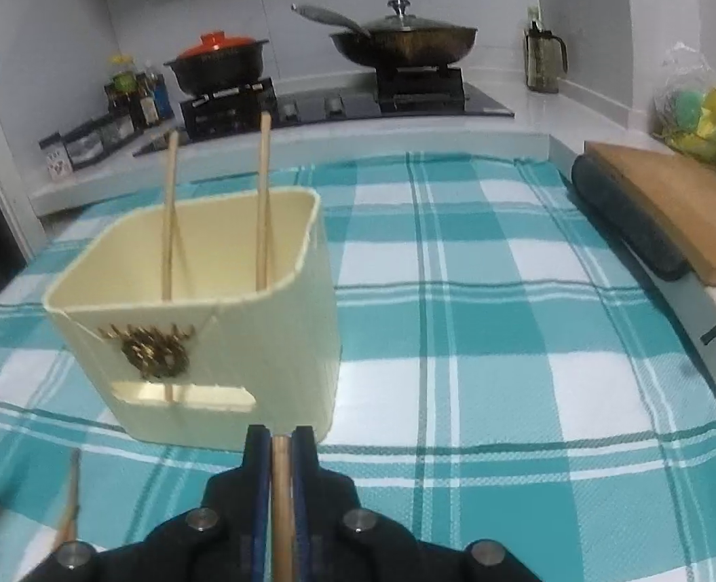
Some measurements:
I'd like the distance from the camera to the spot at pixel <534, 91>. Measure in inches.
Answer:
36.5 inches.
Estimate the true distance between the spot at pixel <200, 185> and the spot at pixel <415, 310>. Measure in inches.
Answer:
19.0 inches.
Checking: how far is the spot at pixel <498, 94> from my camera right now, in inches?
Answer:
34.2 inches.
